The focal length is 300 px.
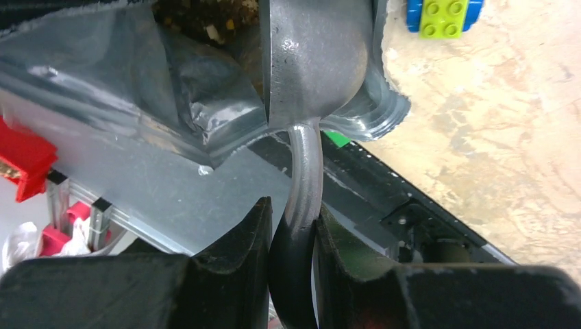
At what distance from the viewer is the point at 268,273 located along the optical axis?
0.112m

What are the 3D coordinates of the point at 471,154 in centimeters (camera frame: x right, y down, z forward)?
(20.2, -1.6, 34.1)

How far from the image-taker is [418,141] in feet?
1.149

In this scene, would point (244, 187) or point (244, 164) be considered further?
point (244, 187)

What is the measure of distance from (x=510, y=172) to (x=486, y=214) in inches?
2.94

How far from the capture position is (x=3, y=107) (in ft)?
1.802

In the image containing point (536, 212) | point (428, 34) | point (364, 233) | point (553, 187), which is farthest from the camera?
point (364, 233)

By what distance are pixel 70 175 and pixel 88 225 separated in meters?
0.164

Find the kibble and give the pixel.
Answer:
[205, 17]

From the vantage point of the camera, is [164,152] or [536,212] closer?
[536,212]

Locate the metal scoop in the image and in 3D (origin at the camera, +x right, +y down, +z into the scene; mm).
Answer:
[312,62], at (5, -35, 99)

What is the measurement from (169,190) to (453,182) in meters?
0.479

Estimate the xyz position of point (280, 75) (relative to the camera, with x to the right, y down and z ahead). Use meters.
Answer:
(-0.005, -0.031, 0.098)

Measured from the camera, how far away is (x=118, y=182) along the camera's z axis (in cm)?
60.2

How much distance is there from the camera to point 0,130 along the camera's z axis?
21.23 inches

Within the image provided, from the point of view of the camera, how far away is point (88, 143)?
546 mm

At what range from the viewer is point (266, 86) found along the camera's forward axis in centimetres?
10.2

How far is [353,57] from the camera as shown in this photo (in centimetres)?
10.5

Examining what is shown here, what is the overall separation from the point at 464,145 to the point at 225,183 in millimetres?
353
